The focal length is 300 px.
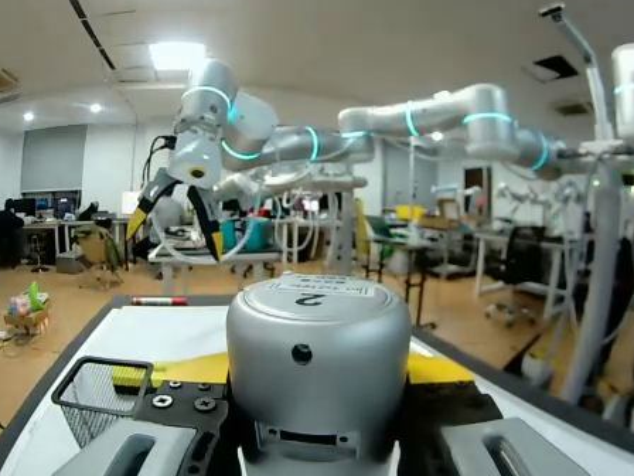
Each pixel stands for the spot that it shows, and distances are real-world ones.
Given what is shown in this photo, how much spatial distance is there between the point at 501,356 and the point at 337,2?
2.954 meters

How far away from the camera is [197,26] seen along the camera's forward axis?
2081 mm

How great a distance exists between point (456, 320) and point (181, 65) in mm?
3974

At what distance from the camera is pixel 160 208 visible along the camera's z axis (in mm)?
3547

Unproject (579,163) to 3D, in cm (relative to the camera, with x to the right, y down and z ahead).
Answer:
(81.2, -22.1, 64.1)

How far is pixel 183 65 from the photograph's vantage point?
2801 mm

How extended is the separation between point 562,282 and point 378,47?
119.95 inches

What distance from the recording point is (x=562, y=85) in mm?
2384

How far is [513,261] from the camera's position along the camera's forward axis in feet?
7.526

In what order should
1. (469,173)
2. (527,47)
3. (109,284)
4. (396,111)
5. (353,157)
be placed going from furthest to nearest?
(469,173) → (109,284) → (527,47) → (353,157) → (396,111)

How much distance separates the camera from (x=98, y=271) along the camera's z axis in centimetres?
332.5

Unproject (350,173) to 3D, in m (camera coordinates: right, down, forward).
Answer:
(0.251, -0.486, 2.223)

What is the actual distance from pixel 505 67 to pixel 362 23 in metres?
1.705

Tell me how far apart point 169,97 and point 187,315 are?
160.41 inches

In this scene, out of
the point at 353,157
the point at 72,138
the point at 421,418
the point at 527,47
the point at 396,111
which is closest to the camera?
the point at 421,418

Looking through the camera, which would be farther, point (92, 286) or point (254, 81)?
point (254, 81)

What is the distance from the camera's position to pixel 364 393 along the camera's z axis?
0.212 ft

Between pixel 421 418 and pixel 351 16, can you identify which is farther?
pixel 351 16

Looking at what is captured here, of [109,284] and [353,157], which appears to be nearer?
[353,157]

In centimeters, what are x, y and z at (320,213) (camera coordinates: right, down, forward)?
(5.9, -41.3, 501.0)

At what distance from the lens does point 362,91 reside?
3.750m

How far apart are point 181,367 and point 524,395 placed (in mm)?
412

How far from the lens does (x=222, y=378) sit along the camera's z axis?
0.262 feet
